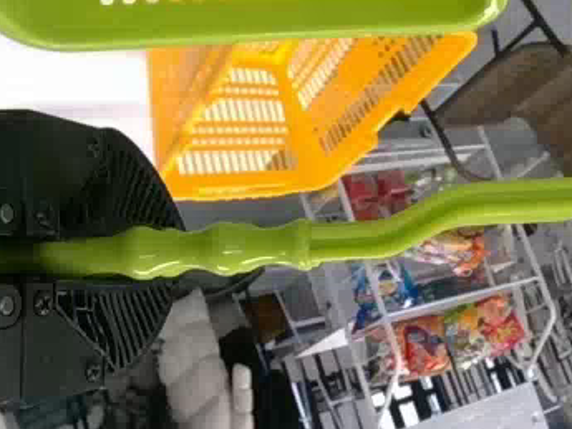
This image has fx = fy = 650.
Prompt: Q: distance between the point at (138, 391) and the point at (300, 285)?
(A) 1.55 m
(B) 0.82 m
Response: A

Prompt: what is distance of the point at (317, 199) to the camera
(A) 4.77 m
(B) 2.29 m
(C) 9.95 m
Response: B

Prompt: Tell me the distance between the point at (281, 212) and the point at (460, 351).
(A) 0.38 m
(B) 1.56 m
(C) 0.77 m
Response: B

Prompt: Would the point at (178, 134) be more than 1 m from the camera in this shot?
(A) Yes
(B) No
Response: B

